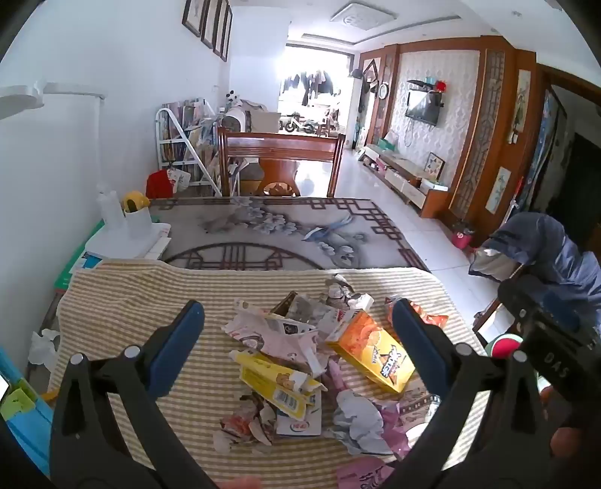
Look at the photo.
The real-world distance between the spot at pixel (274,103) and the spot at pixel (207,235) is approximately 341 cm.
The real-world distance between the spot at pixel (371,77) and the spot at pixel (355,128) is approximately 124 cm.
The real-world distance between the spot at pixel (336,70) and the spot at pixel (434,239) is approximately 447 cm.
Of the spot at pixel (434,239) and the spot at pixel (207,235), the shallower in depth is the spot at pixel (207,235).
Comparing how far the spot at pixel (355,128) and the spot at pixel (274,103) are from the camera, the farther is the spot at pixel (355,128).
Of the spot at pixel (336,70) and the spot at pixel (374,160), the one farther from the camera is the spot at pixel (336,70).
The spot at pixel (371,77) sits 374 cm from the camera.
